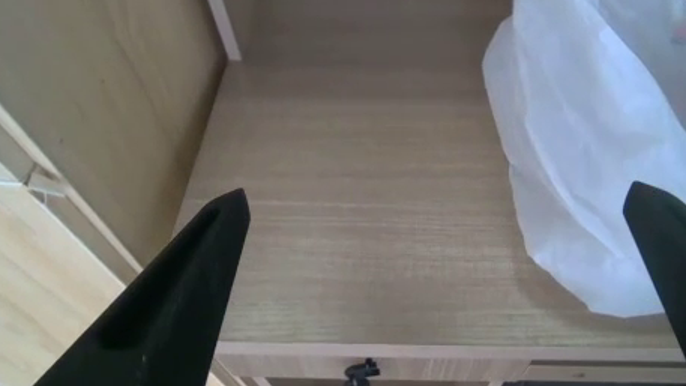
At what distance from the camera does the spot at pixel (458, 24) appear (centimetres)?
Estimated at 59.5 centimetres.
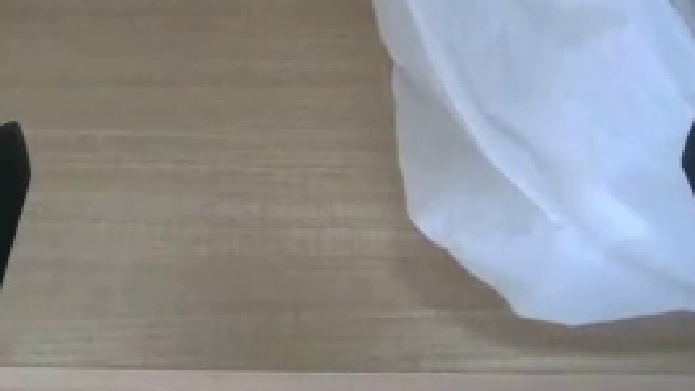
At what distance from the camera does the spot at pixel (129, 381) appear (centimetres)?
Estimated at 37.6 centimetres.
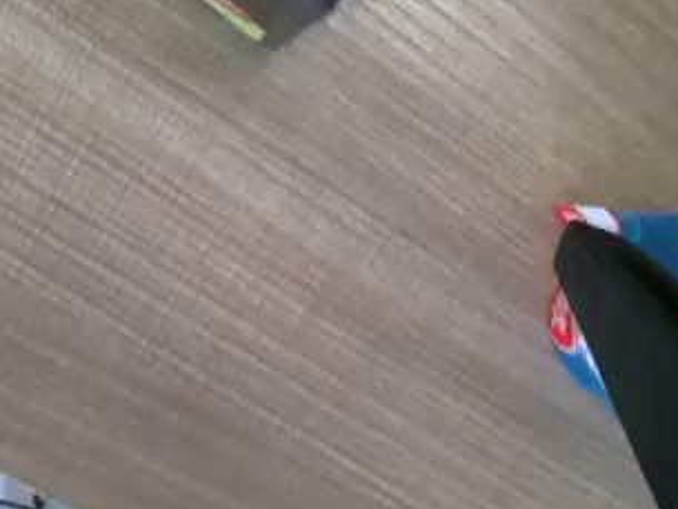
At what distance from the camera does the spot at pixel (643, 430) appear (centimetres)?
Estimated at 10.7 centimetres.
